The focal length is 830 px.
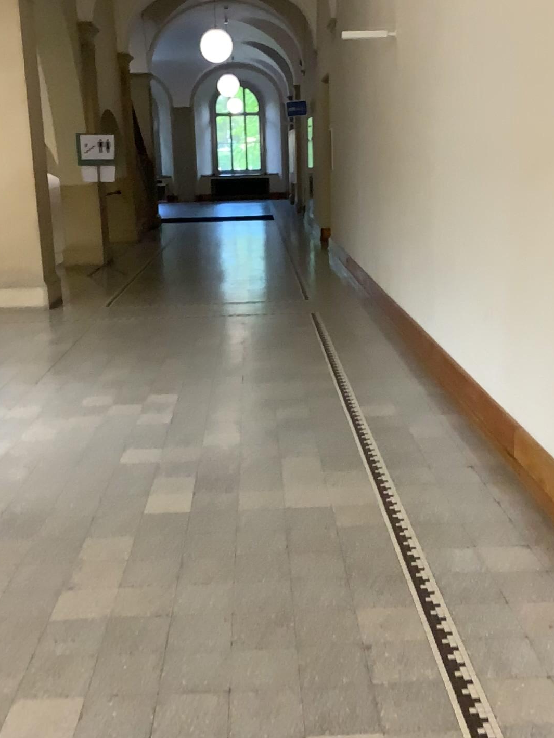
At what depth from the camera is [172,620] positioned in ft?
8.96

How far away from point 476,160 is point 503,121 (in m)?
0.50

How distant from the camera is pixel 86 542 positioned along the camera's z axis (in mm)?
3277

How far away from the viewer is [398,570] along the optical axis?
3.02 metres

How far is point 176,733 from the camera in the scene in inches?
87.3

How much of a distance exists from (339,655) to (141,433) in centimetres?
224

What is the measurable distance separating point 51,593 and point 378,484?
1.53 metres

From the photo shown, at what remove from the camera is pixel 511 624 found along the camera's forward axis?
8.69 feet

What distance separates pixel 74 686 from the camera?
2409 mm

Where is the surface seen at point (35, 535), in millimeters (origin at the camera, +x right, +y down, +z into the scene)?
(-959, 658, 3354)

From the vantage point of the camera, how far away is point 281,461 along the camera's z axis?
4094 mm

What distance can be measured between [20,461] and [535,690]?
272 cm

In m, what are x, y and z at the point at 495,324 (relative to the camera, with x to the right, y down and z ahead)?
(1.09, -0.22, 4.14)

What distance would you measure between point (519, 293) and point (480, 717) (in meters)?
2.04

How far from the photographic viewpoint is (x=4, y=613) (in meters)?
2.79

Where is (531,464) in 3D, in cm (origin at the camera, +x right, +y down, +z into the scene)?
(107, 40, 356)

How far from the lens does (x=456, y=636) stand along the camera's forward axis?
259cm
